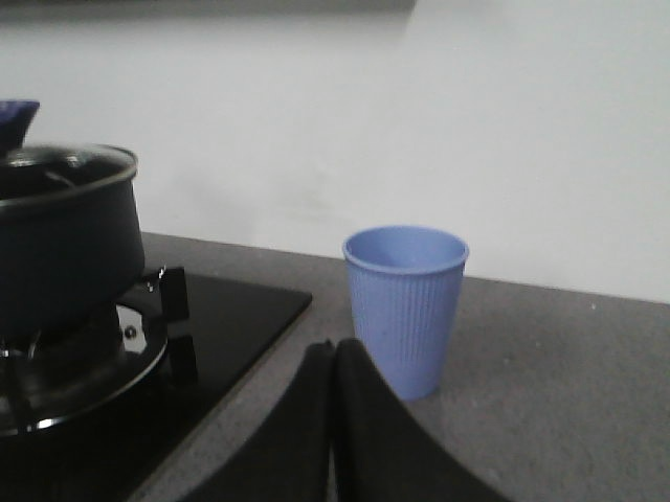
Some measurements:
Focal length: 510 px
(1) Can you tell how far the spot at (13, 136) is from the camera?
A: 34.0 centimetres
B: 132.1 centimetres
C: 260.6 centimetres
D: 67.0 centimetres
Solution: A
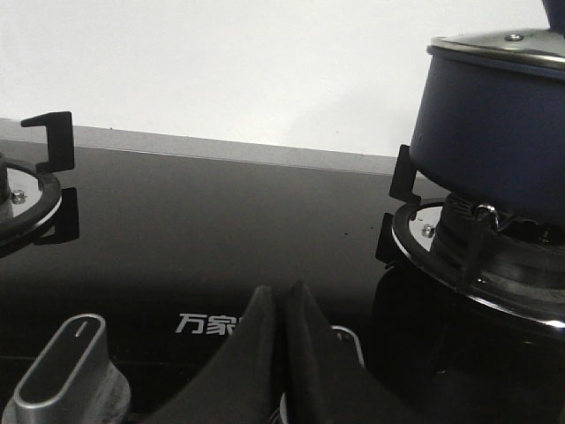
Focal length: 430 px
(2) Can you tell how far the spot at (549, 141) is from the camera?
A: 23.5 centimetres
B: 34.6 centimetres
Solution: A
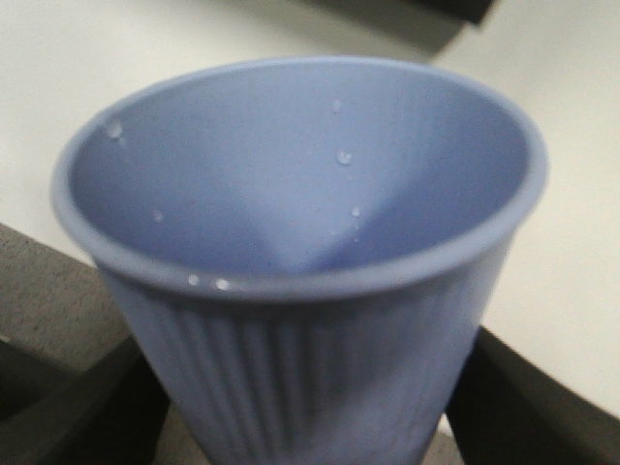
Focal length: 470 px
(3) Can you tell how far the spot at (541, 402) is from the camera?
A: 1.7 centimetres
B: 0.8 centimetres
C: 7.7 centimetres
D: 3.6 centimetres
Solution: C
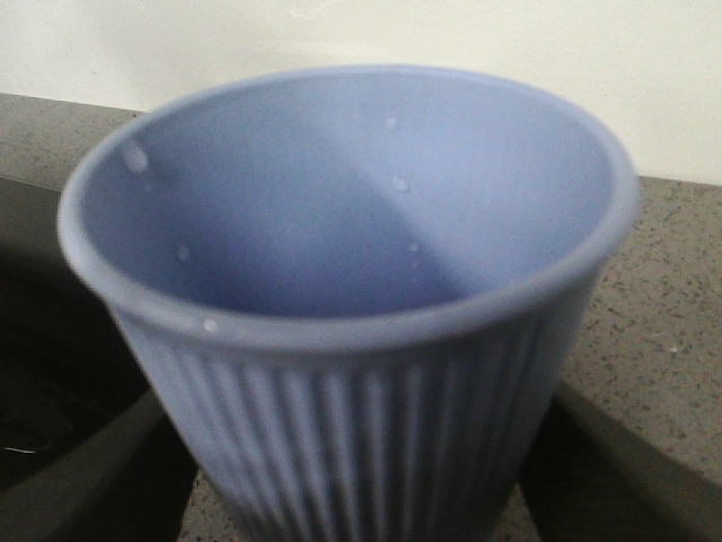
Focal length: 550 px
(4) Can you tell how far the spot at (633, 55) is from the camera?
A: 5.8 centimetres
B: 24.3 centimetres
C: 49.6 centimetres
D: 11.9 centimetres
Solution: B
